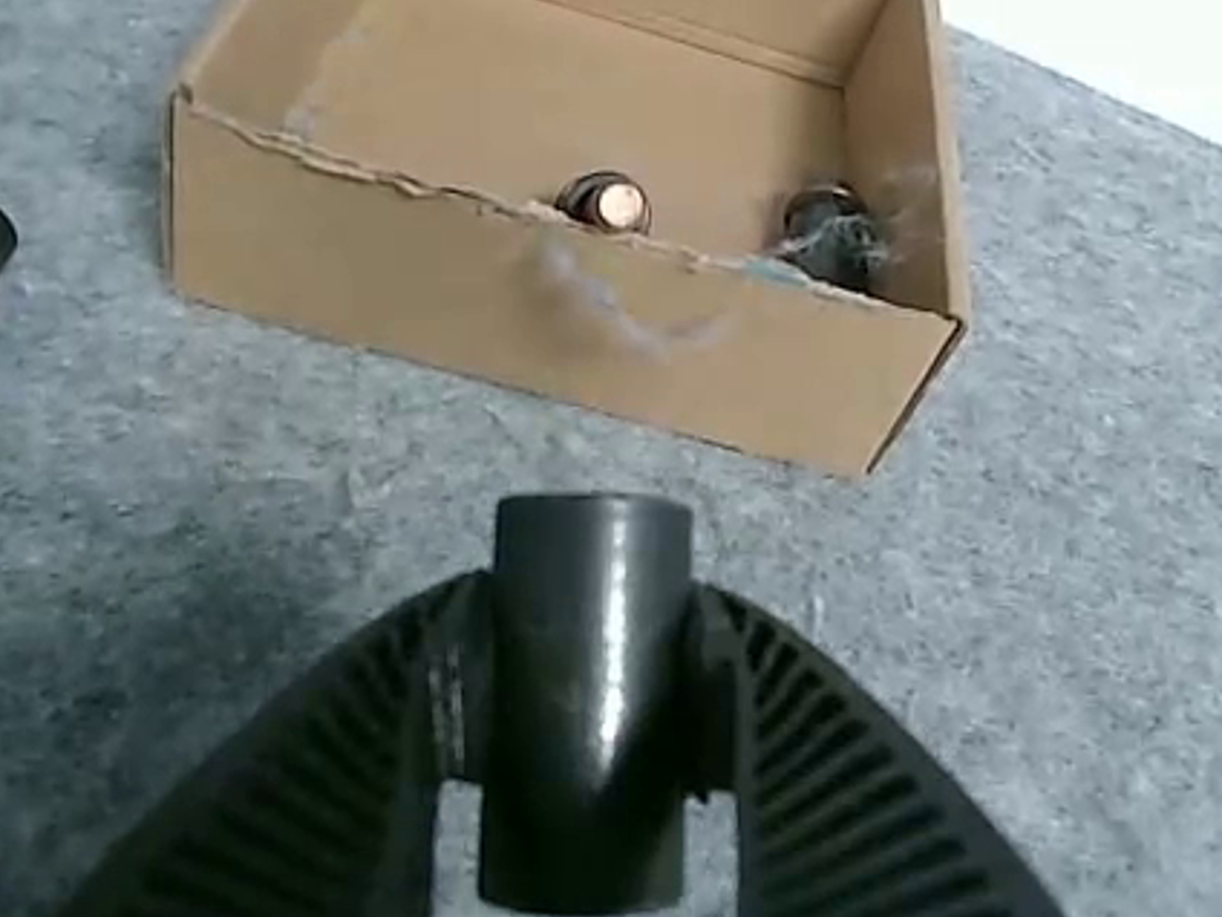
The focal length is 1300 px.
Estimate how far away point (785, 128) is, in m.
0.362
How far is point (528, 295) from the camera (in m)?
0.246
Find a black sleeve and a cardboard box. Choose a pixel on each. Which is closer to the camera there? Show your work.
Black sleeve: at (583, 788), depth ≈ 11.6 cm
Cardboard box: at (537, 292), depth ≈ 24.5 cm
Depths: 11.6 < 24.5
Answer: black sleeve
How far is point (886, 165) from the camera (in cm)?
31.6
